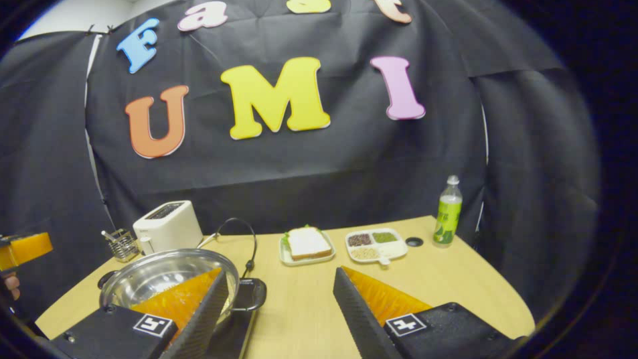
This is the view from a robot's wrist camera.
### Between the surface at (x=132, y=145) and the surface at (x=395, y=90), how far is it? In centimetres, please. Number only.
112.9

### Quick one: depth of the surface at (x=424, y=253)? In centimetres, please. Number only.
50.5

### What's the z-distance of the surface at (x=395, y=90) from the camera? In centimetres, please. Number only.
77.9

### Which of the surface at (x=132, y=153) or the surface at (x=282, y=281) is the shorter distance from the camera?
surface at (x=282, y=281)

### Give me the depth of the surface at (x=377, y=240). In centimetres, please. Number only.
58.3

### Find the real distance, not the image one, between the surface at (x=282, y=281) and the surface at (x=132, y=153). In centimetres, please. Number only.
83.5

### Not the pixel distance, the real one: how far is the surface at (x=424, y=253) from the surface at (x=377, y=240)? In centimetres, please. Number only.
14.8

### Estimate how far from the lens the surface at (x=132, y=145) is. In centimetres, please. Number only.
64.7

